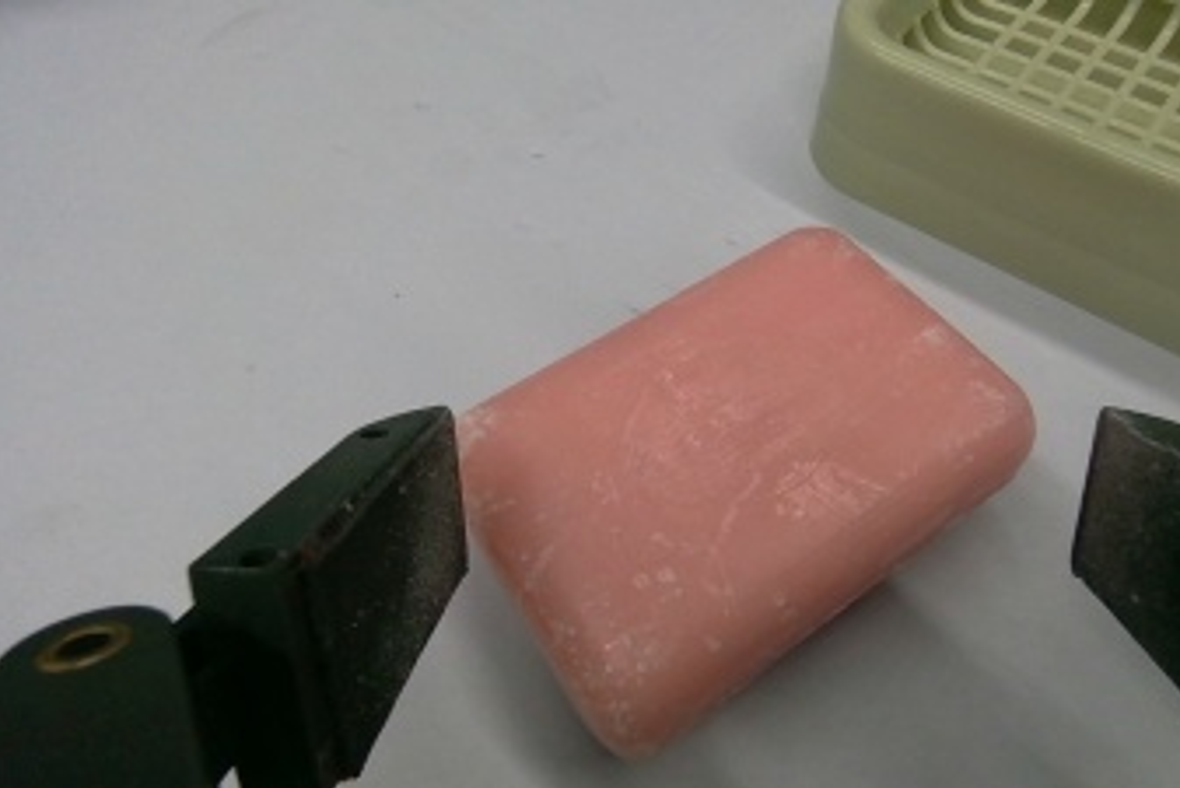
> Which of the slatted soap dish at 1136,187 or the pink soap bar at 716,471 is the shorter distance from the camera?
Going with the pink soap bar.
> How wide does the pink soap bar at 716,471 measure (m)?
About 0.051 m.
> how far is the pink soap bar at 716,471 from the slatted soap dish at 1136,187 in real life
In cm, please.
~9.1 cm
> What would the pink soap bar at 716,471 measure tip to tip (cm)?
It comes to about 7.3 cm.
